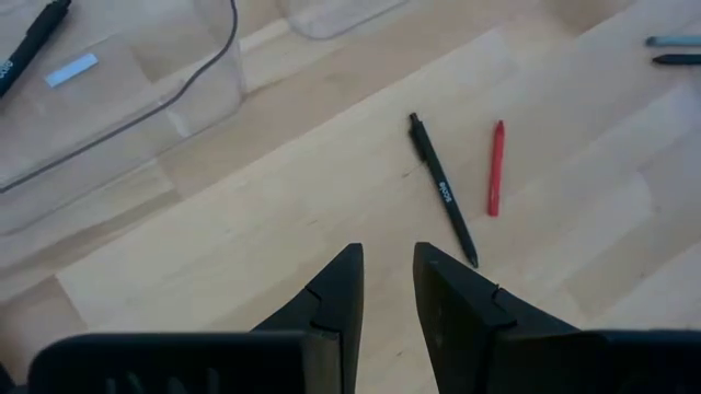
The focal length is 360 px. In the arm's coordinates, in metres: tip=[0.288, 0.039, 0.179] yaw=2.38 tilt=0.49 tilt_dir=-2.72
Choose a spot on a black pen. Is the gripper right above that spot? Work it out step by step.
Black pen: pixel (420, 136)
Where the gripper would land: (322, 245)
Gap right in the picture ≈ 0.084 m
Gap up in the picture ≈ 0.095 m
Picture right, in the arm's axes = (cos(yaw), sin(yaw)) = (cos(2.38), sin(2.38)) = (-0.724, 0.690)
Picture up, in the arm's axes = (-sin(yaw), cos(yaw)) = (-0.690, -0.724)
Move = gap right × picture right + gap up × picture up = 0.084 × (-0.724, 0.690) + 0.095 × (-0.690, -0.724) = (-0.126, -0.011) m
New position = tip + move = (0.288, 0.039) + (-0.126, -0.011) = (0.162, 0.028) m
Distance to move = √((-0.126)² + (-0.011)²) = 0.126 m
Lined up (within 0.02 m)? 0.126 ≥ 0.02, so no
